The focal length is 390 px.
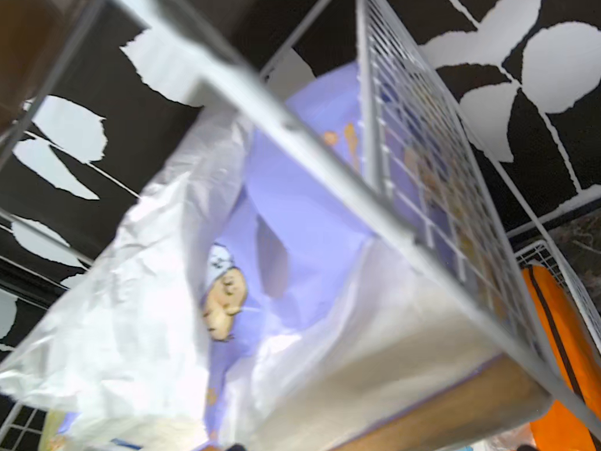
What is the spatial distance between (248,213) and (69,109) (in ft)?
1.314

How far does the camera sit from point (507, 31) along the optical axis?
0.298m

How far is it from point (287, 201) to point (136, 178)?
0.441 meters

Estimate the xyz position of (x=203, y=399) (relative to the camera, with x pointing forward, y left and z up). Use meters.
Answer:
(0.118, 0.026, -0.046)

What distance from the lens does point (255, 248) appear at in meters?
0.125

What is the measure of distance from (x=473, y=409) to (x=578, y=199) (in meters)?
0.394

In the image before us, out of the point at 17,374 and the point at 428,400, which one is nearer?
the point at 428,400

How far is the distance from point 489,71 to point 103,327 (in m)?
0.335

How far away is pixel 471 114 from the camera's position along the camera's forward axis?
1.166 ft

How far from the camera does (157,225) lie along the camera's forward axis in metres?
0.144

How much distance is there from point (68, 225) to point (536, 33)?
23.76 inches

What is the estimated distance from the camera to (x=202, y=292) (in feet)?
0.426

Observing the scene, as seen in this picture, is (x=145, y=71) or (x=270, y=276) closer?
(x=270, y=276)

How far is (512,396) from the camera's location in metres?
0.093

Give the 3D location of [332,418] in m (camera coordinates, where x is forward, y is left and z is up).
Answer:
(0.115, -0.010, -0.054)

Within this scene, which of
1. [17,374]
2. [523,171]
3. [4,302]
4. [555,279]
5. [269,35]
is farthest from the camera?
[4,302]

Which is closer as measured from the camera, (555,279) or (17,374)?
(17,374)

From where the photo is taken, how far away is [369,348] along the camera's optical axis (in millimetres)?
94

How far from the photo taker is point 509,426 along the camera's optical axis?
0.093 meters

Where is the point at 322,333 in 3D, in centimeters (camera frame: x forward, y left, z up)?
(9.6, -0.6, -2.5)

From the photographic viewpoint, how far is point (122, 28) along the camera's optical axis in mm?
380

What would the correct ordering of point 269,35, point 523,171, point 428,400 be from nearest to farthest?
1. point 428,400
2. point 269,35
3. point 523,171

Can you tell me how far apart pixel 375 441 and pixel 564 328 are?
20.5 cm
